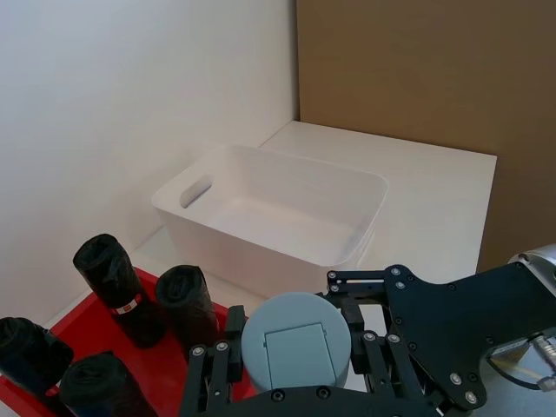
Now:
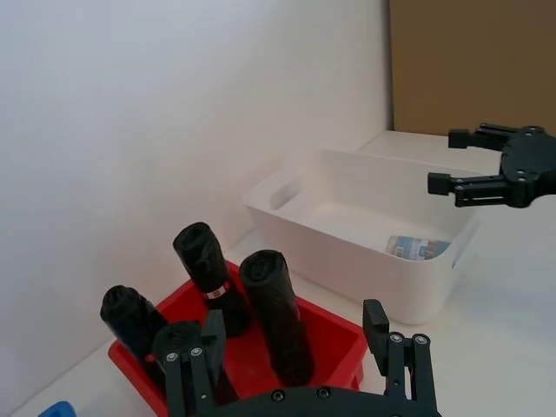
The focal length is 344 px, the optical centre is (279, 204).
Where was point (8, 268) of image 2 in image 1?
out of view
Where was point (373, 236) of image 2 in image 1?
[284, 231]
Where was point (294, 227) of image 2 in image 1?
[208, 230]
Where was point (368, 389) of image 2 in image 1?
[285, 383]
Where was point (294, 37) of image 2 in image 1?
[201, 24]
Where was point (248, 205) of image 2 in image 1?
[158, 207]
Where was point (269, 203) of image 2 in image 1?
[179, 201]
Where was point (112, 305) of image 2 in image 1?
[1, 343]
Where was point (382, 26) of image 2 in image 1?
[290, 17]
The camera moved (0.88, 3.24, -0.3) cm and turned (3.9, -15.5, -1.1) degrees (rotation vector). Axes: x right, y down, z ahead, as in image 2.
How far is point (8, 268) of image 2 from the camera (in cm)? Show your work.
Same point in image 1: out of view, so can't triangulate
Depth ≈ 37.7 cm
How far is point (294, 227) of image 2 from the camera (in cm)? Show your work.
Same point in image 1: (208, 230)
Lens distortion: small
Corrected for the turn = (208, 230) rotated by (-3.9, 15.5, 1.1) degrees = (301, 253)
Shift in y = 253 − 227 = 26 px
Pixels from centre = 253 − 204 = 49 px
Depth = (focal length × move down − pixels from centre × move ahead) / shift = (344 × 3.24 − 49 × (-0.3)) / 26 = (1114.56 − (-14.7)) / 26 = 1129.26 / 26 = 43.4 cm
